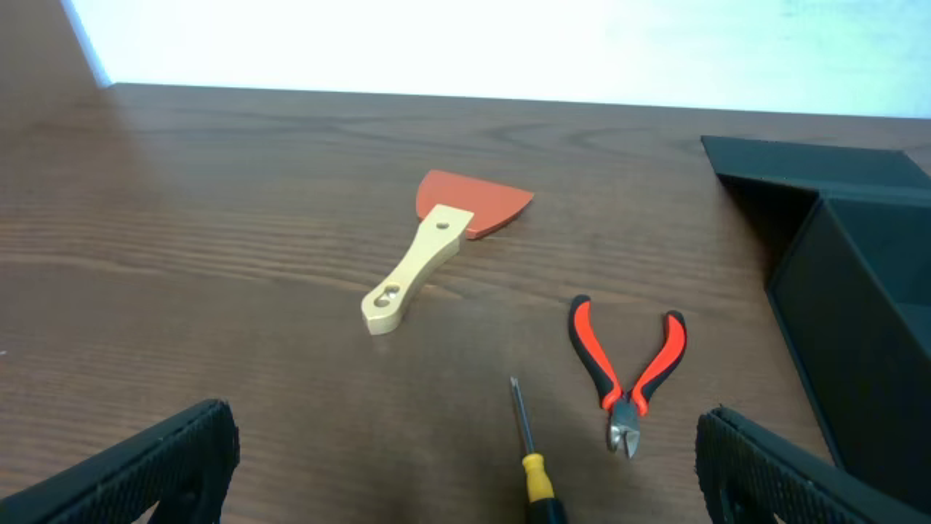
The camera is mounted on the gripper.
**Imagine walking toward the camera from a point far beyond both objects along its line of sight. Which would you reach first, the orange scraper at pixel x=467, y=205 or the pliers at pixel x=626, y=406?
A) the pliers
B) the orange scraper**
B

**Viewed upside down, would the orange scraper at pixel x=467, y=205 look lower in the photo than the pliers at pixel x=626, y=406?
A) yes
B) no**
A

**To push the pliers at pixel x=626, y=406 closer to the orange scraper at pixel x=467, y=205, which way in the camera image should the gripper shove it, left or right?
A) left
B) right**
A

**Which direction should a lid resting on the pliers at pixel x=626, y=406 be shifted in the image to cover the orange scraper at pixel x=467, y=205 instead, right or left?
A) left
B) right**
A

